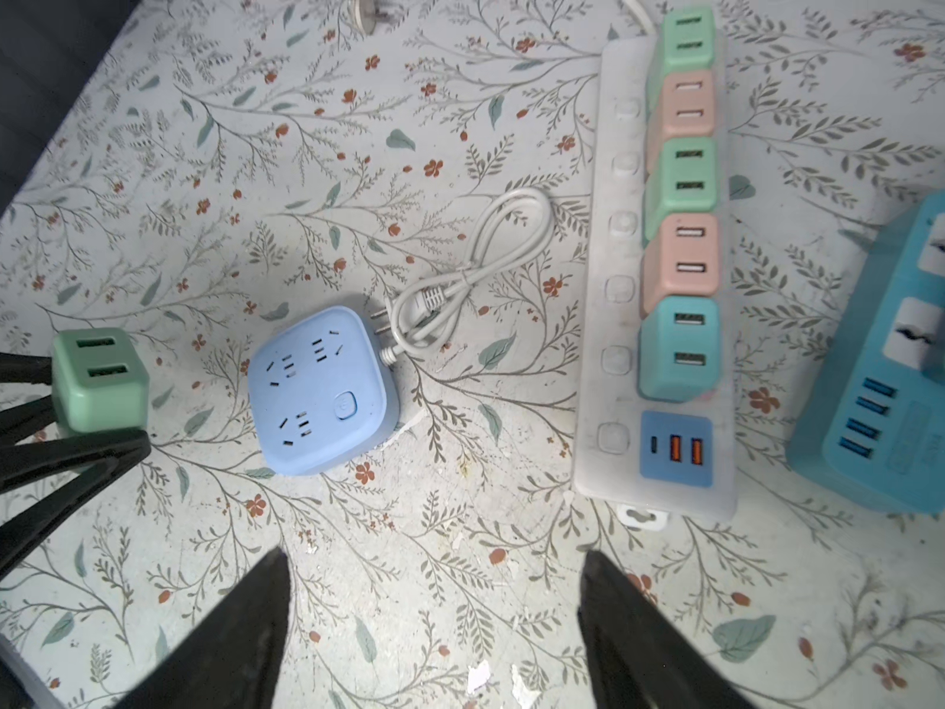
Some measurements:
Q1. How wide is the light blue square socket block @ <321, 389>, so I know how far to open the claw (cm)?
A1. about 9.9 cm

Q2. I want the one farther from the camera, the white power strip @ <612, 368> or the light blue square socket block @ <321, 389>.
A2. the light blue square socket block

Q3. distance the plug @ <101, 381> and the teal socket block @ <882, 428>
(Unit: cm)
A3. about 35.0 cm

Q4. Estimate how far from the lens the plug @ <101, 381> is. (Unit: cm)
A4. about 15.7 cm

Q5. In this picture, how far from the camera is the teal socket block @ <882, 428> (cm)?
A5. about 19.2 cm

